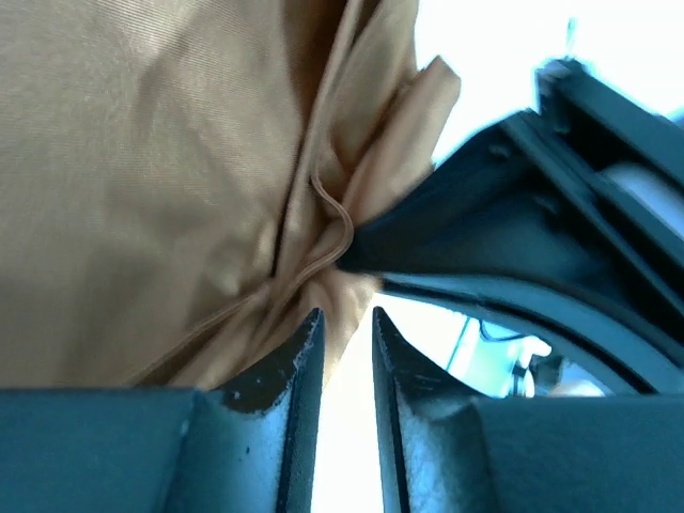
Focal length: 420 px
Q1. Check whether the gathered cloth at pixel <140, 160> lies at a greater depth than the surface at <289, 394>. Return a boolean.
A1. True

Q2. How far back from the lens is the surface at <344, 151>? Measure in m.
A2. 0.178

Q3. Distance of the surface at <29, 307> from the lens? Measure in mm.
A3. 93

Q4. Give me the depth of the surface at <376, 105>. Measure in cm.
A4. 18.4

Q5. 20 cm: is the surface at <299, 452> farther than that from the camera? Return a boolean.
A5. False

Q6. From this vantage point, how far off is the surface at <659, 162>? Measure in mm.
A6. 102

